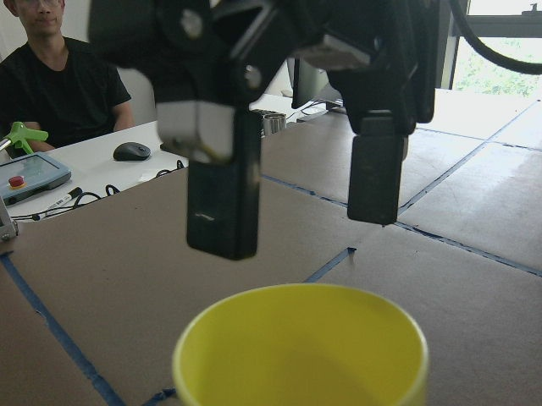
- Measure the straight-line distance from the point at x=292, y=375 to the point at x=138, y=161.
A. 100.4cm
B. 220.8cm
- A
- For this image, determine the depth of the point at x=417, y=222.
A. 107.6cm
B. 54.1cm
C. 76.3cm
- B
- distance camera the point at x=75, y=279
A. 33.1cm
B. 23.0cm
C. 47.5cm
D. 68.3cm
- C
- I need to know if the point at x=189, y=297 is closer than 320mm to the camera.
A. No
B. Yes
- A
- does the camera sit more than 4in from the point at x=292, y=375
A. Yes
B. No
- A
